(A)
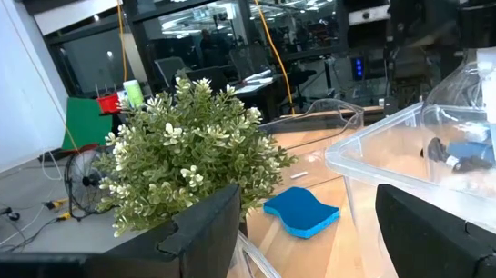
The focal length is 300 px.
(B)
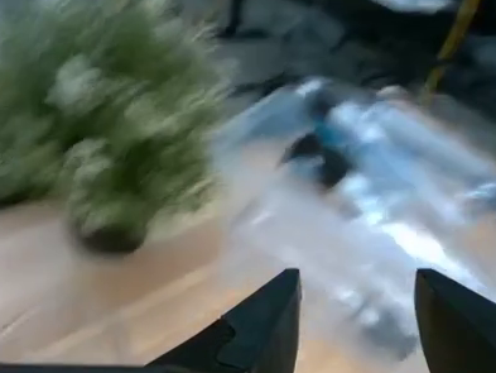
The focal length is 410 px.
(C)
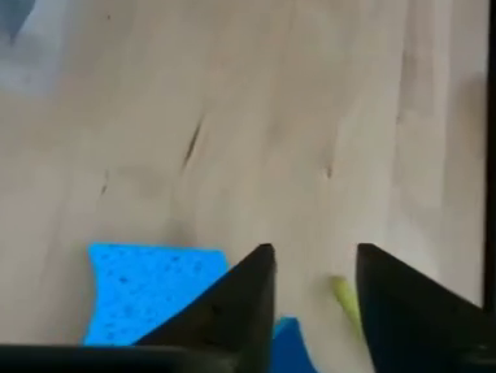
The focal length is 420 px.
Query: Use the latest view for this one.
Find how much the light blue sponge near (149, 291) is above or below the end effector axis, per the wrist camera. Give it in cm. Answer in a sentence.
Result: Offset is 5.6 centimeters down.
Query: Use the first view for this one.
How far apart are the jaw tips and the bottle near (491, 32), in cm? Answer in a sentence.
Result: I'd put it at 15.7 centimeters.
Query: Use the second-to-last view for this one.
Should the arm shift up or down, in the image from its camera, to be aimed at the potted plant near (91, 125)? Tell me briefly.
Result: Up, in the image.
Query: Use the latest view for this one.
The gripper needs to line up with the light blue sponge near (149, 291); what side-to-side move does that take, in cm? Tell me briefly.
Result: 6.3 centimeters to the left, more or less.
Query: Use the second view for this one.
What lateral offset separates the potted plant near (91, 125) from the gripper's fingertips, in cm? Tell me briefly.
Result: Around 14.3 centimeters to the left.
